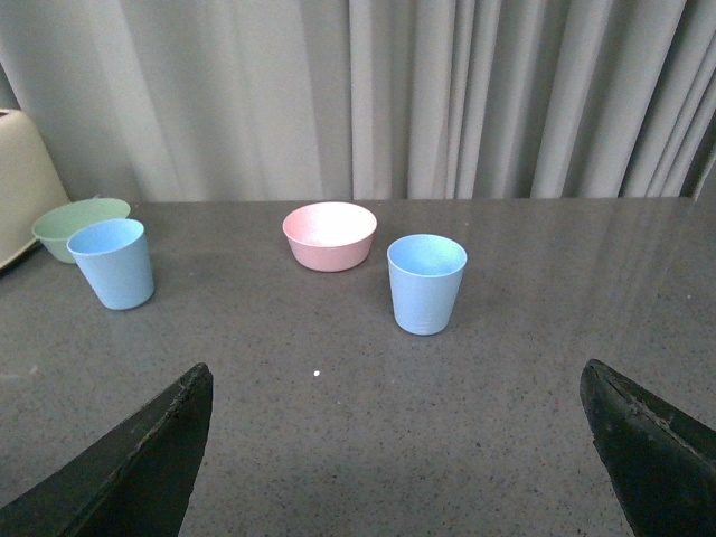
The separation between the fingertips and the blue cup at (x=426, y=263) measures 38.1 cm.
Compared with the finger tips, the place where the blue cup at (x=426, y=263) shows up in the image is higher.
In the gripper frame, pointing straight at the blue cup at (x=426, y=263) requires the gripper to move down.
